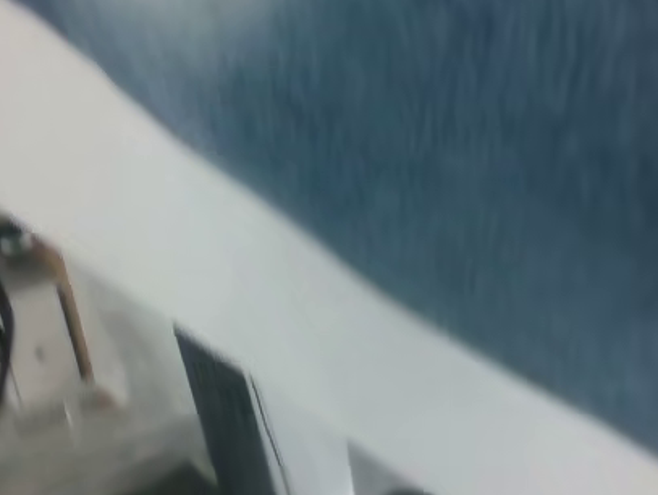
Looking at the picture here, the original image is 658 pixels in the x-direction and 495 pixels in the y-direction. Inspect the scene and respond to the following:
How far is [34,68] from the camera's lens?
325 mm

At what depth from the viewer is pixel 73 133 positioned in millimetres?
317

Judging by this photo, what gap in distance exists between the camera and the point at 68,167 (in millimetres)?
329

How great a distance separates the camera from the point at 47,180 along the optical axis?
349mm

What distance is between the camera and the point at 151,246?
296 millimetres

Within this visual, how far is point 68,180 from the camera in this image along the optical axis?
1.091 feet

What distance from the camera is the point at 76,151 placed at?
0.319 metres

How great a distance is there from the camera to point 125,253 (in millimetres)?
314
